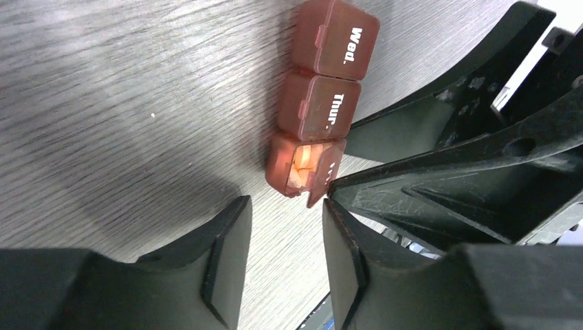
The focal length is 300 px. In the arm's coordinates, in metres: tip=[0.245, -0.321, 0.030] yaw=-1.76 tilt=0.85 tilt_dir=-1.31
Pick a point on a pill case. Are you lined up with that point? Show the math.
Pill case: at (304, 161)
Going straight down, the gripper lands at: (263, 188)
Error right in the image ≈ 0.009 m
Error up in the image ≈ 0.023 m
Image right, in the arm's axes = (cos(yaw), sin(yaw)) = (cos(-1.76), sin(-1.76)) = (-0.188, -0.982)
Image up, in the arm's axes = (-sin(yaw), cos(yaw)) = (0.982, -0.188)
Move = error right * image right + error up * image up = 0.009 * (-0.188, -0.982) + 0.023 * (0.982, -0.188) = (0.021, -0.013) m
New position = tip + move = (0.245, -0.321) + (0.021, -0.013) = (0.266, -0.334) m
Distance to move = sqrt(0.021^2 + (-0.013)^2) = 0.025 m
Lined up (within 0.02 m)? 0.025 >= 0.02, so no
